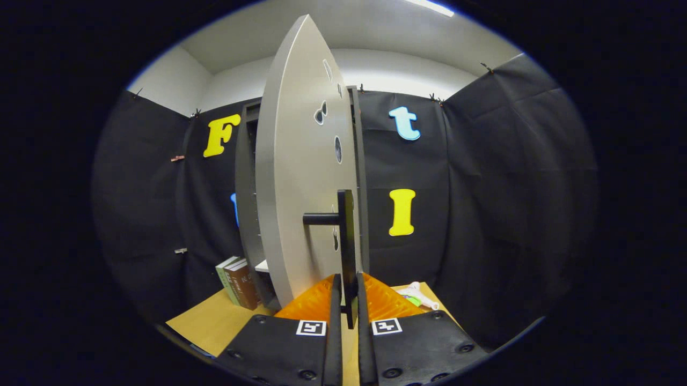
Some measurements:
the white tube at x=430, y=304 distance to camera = 29.9 centimeters
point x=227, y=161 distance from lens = 87.6 centimeters
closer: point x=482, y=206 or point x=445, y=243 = point x=482, y=206
